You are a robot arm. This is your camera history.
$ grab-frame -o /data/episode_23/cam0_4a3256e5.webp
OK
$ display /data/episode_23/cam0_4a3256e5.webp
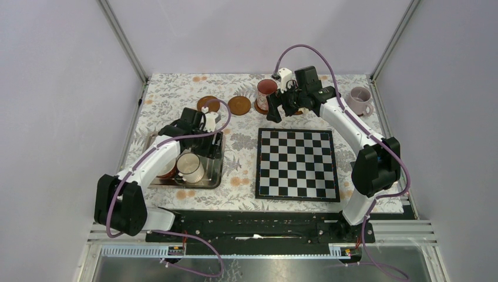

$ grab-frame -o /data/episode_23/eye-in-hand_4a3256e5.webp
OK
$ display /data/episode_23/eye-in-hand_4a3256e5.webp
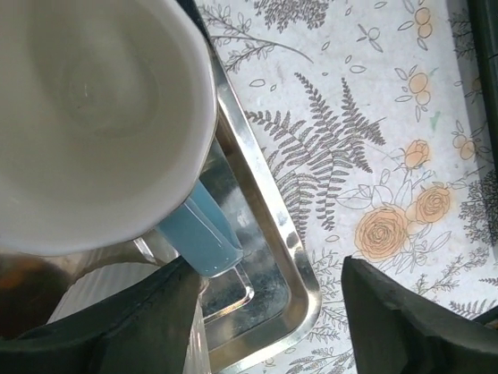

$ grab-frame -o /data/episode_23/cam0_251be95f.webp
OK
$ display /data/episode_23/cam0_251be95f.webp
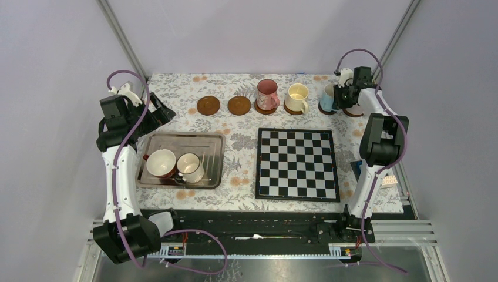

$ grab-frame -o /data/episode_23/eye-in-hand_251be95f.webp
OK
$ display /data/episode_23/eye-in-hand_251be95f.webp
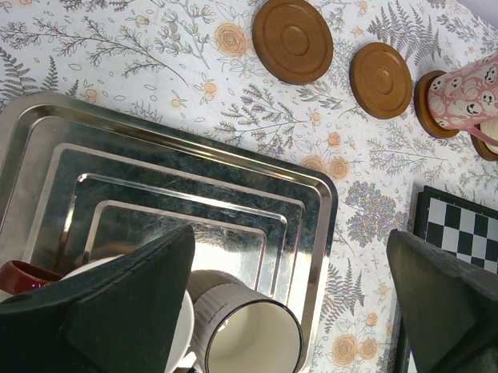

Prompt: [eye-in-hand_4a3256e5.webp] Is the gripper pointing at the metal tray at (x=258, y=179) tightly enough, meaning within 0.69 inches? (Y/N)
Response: N.

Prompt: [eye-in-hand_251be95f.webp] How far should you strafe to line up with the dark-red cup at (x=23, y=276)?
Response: 7.4 inches to the left.

